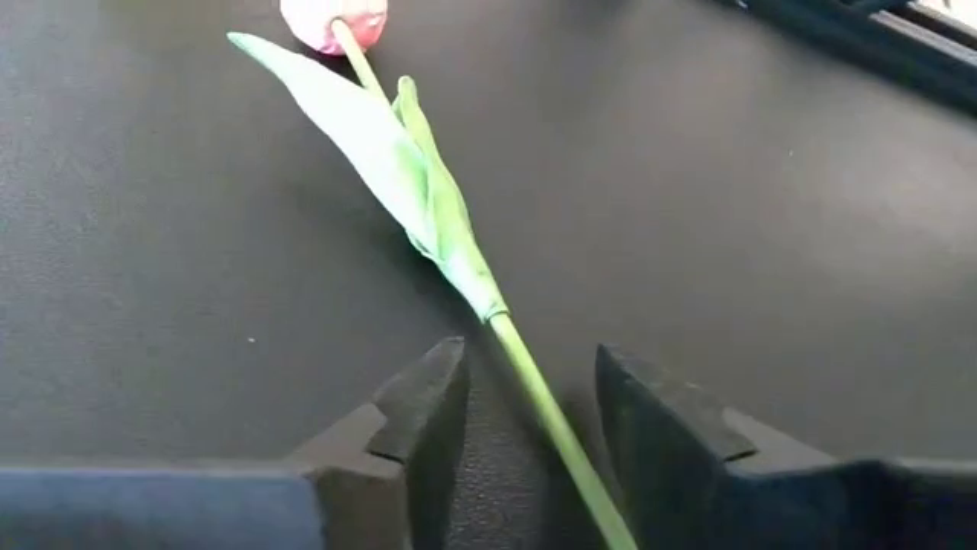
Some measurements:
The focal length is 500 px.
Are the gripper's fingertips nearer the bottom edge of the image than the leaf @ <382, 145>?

Yes.

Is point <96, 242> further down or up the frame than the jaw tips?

In the frame, point <96, 242> appears further up.

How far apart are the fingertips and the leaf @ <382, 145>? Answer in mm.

It's 60 mm.

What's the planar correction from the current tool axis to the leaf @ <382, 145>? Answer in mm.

Go 35 mm left and 46 mm up.

